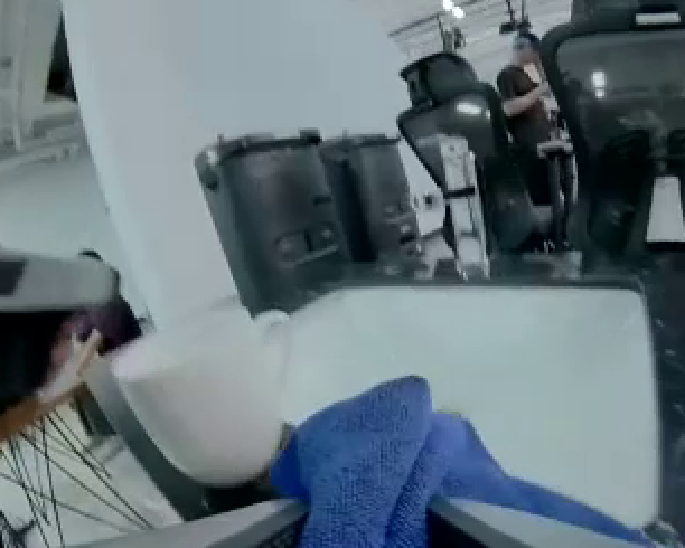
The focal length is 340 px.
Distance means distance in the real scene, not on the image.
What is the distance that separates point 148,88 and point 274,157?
571 millimetres

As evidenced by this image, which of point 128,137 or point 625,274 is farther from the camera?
point 128,137

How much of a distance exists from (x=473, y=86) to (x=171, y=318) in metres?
1.171

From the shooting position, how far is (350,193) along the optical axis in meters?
1.953

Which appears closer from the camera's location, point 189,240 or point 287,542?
point 287,542

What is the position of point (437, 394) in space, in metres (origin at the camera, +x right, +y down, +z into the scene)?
(0.132, 0.167, 0.437)

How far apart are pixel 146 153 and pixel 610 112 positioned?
3.907ft

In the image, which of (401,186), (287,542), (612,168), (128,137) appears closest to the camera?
(287,542)

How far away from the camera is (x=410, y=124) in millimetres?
1274

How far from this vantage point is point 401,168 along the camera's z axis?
2118mm

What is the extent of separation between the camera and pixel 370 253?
196.4 centimetres

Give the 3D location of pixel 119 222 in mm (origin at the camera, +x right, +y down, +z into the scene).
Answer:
(-677, -175, 962)

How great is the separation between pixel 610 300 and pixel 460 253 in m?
0.212

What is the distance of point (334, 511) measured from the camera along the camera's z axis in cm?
8.5

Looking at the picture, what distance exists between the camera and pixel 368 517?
83 mm

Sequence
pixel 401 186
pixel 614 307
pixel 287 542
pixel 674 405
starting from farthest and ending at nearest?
1. pixel 401 186
2. pixel 614 307
3. pixel 674 405
4. pixel 287 542

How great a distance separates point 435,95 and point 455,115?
0.102 metres

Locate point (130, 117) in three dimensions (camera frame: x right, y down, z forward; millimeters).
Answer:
(-601, -462, 883)

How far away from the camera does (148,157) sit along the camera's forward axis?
3.017ft

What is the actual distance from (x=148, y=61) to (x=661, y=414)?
131.5 centimetres

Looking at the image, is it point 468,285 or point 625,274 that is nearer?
point 625,274

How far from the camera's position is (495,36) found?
432.5cm

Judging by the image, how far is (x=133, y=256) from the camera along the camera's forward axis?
96.9cm
